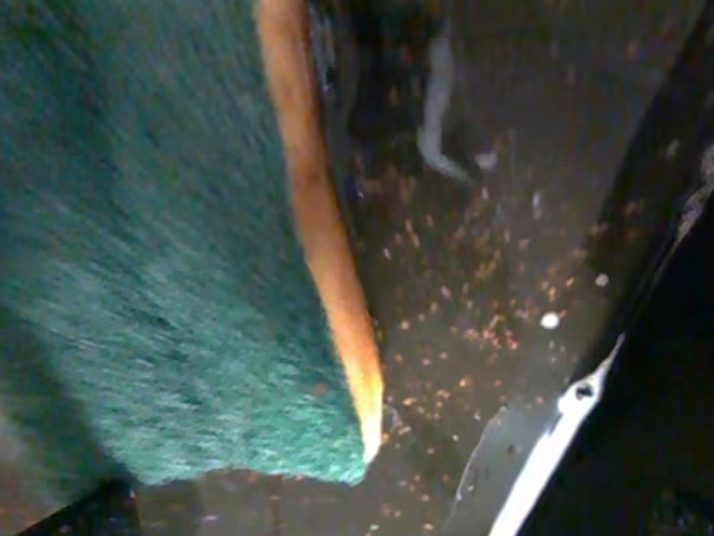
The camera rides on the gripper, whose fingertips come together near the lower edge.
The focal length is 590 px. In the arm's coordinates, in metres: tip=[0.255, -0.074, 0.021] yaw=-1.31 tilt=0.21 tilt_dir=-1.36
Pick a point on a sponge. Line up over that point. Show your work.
Sponge: at (79, 126)
Spot straight below the gripper: (369, 437)
Offset right in the picture ≈ -0.040 m
Offset up in the picture ≈ 0.059 m
Picture right, in the arm's axes = (cos(yaw), sin(yaw)) = (cos(-1.31), sin(-1.31)) = (0.258, -0.966)
Picture up, in the arm's axes = (-sin(yaw), cos(yaw)) = (0.966, 0.258)
Move = offset right × picture right + offset up × picture up = -0.040 × (0.258, -0.966) + 0.059 × (0.966, 0.258) = (0.047, 0.054) m
Target = tip + move = (0.255, -0.074) + (0.047, 0.054) = (0.302, -0.020) m
Distance to move = √(0.047² + 0.054²) = 0.072 m
Lined up before the move (within 0.02 m)? 0.072 ≥ 0.02, so no
